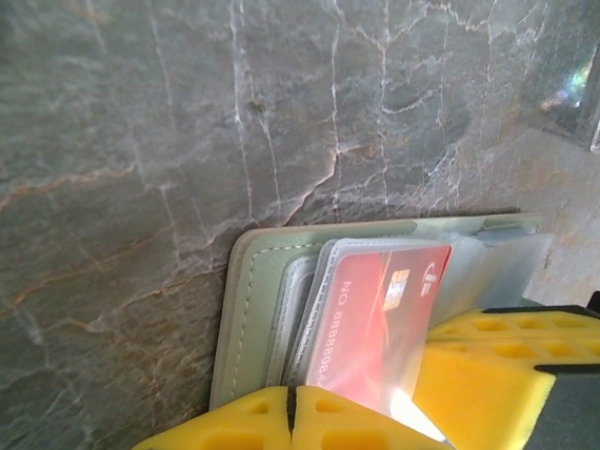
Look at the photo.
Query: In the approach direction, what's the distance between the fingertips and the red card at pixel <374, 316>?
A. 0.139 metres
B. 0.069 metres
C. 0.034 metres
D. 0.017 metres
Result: D.
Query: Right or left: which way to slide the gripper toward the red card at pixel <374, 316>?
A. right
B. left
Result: A.
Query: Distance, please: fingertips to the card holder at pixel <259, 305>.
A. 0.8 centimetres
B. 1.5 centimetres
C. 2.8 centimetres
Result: C.
